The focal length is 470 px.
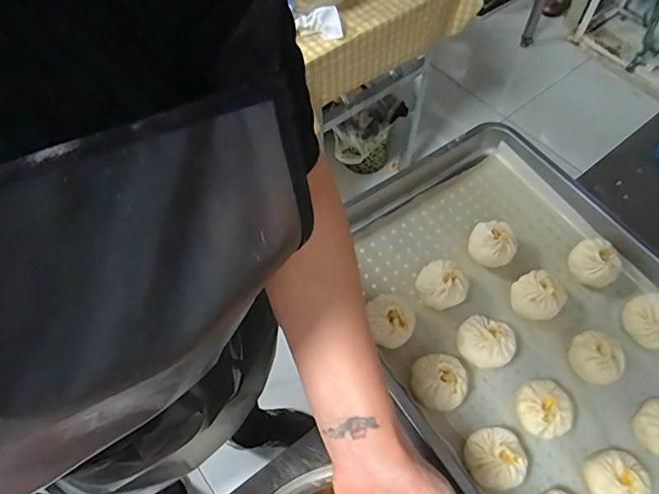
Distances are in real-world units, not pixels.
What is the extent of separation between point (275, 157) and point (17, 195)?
114 millimetres

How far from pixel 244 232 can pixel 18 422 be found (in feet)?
0.438

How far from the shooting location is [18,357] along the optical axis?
0.649 feet

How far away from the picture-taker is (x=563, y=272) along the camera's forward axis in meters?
0.638

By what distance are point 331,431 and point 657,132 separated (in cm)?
76.3

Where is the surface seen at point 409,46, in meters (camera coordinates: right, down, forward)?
(0.202, -0.504, 1.186)

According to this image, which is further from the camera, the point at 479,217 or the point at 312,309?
the point at 479,217

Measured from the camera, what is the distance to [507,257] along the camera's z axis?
620mm

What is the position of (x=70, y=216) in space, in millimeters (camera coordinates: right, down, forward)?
(-107, -13, 195)

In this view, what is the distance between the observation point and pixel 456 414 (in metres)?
0.549

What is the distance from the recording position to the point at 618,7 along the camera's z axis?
6.820 ft

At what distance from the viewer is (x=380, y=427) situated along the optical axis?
13.89 inches

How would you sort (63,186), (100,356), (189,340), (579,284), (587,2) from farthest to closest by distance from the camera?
(587,2) > (579,284) > (189,340) > (100,356) > (63,186)

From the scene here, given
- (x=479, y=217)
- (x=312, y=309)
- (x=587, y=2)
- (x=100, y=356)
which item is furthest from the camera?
(x=587, y=2)

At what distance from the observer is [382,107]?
157.0 cm

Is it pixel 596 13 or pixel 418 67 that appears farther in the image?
pixel 596 13

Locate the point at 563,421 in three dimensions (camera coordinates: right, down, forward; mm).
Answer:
(252, 189, 510)

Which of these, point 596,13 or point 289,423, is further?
point 596,13

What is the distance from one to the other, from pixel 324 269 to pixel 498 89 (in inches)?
78.37

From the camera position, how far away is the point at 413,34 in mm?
1166

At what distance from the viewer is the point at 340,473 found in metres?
0.358

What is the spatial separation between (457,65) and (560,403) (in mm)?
1917

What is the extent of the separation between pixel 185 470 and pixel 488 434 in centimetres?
41.4
